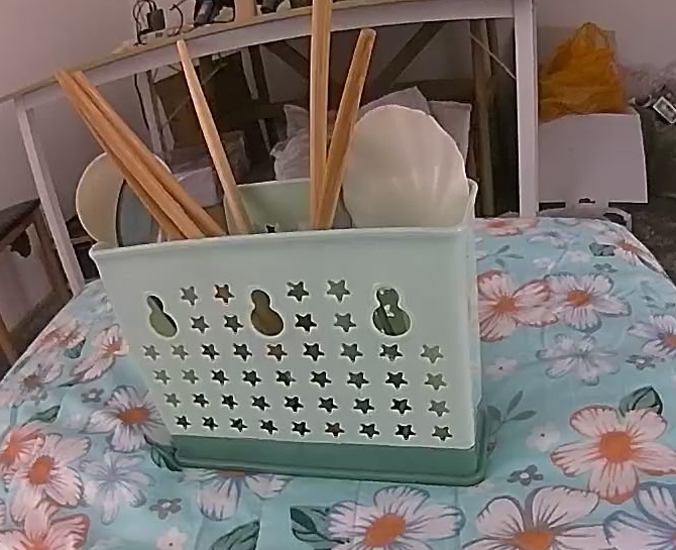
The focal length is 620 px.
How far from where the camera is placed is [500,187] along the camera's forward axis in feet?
6.075

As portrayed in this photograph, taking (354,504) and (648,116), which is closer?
(354,504)

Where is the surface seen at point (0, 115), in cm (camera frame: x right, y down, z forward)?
(-116.3, -58.8, 184.3)

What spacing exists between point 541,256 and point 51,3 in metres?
2.283

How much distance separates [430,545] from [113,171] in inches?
9.94

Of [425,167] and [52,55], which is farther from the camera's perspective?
[52,55]

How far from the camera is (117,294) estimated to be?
0.302 metres

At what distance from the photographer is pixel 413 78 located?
209.4cm

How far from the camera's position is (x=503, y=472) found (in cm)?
29.2

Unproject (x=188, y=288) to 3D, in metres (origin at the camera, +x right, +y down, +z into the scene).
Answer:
(-0.071, 0.004, 0.289)

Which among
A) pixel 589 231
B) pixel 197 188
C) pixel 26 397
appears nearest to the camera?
pixel 26 397

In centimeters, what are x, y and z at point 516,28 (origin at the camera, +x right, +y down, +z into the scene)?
(27.3, -43.0, 97.3)

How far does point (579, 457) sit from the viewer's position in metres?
0.285

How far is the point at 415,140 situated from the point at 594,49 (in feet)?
6.217

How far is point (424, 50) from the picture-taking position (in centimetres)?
204.8

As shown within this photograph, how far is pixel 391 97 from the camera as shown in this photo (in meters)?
1.642

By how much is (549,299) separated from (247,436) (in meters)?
0.225

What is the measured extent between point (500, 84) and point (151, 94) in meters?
1.074

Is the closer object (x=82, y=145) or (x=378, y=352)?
(x=378, y=352)

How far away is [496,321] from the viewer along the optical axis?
399mm

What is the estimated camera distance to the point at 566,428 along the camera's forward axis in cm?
30.5

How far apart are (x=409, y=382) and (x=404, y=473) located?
0.058 meters

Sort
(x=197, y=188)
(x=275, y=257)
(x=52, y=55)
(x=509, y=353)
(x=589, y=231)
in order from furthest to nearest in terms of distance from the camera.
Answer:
1. (x=52, y=55)
2. (x=197, y=188)
3. (x=589, y=231)
4. (x=509, y=353)
5. (x=275, y=257)
